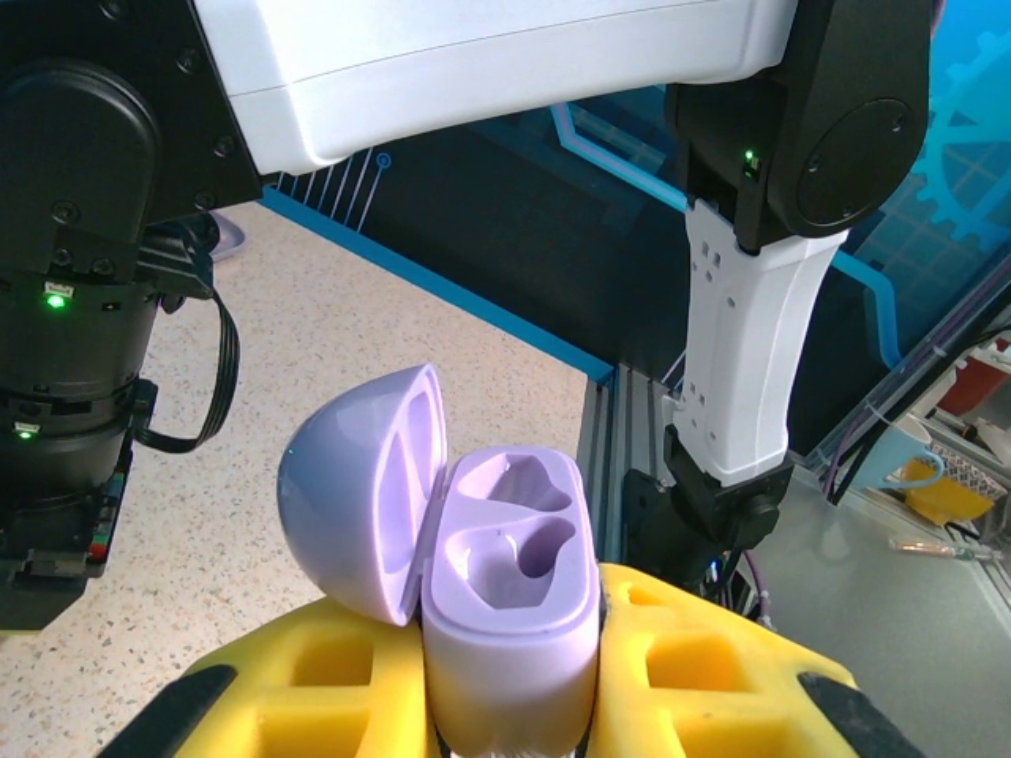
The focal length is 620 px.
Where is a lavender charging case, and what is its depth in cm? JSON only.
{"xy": [485, 544], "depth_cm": 7.5}
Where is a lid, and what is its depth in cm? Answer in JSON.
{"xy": [364, 466], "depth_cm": 6.3}
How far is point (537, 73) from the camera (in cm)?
19.1
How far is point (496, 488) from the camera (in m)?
0.091
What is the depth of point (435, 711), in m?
0.068
